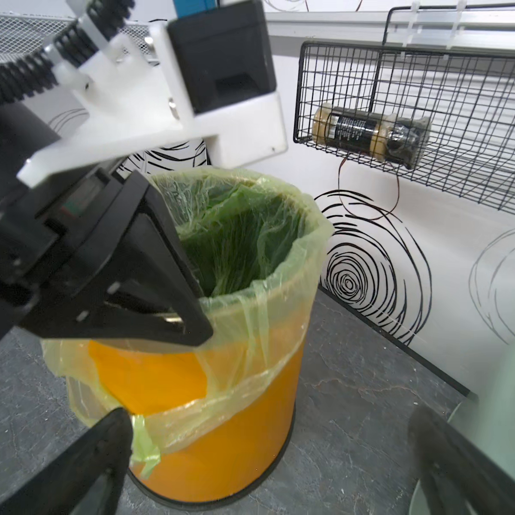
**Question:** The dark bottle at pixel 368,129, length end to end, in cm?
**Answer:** approximately 11.0 cm

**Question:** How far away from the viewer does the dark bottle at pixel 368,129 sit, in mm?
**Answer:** approximately 267 mm

